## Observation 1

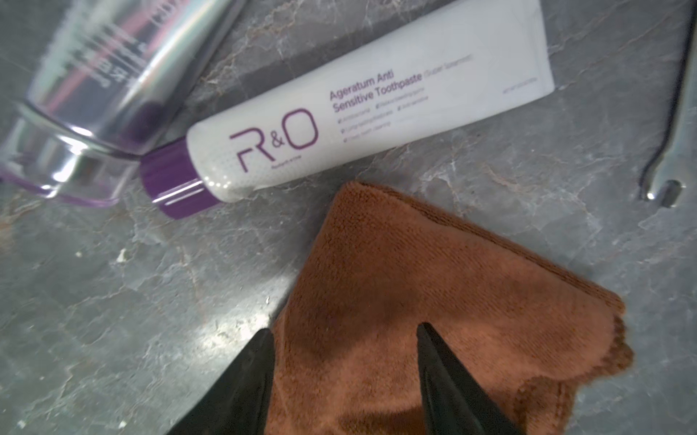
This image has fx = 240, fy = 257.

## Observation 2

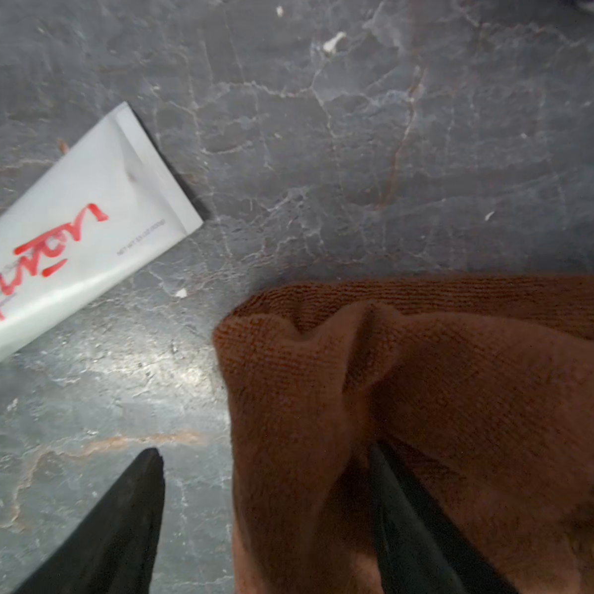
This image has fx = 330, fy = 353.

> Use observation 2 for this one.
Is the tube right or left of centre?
left
